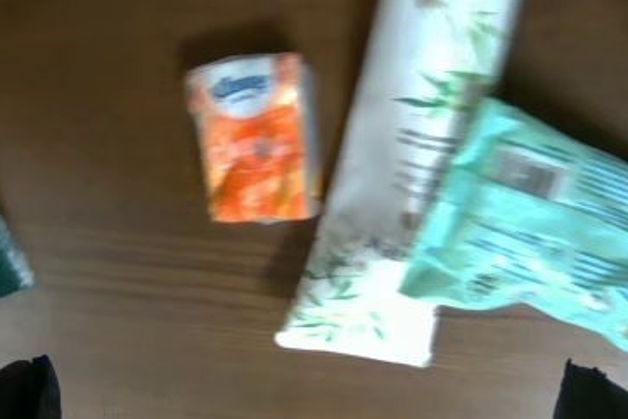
The orange packet seen at [249, 90] has a width of 54 mm.
Between the orange packet seen at [249, 90] and the green packet seen at [561, 231], the object deeper in the scene is the orange packet.
